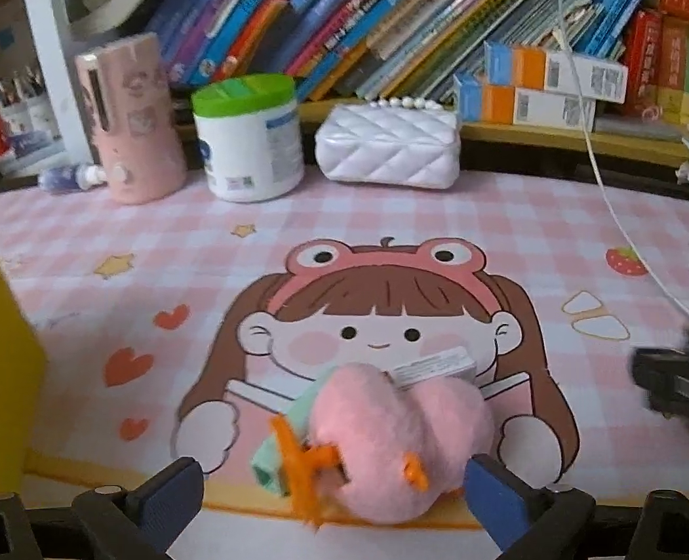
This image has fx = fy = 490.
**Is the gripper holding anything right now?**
No, its jaws are open on either side of a pink plush toy, and it doesn't appear to be gripping it.

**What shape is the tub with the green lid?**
The tub is a cylinder with a round lid.

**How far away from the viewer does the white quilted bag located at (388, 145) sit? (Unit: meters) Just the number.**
0.404

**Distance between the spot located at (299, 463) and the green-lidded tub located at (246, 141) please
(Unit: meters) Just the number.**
0.300

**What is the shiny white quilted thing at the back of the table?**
It looks like a small quilted handbag with a beaded handle.

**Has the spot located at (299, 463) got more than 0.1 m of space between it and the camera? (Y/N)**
Y

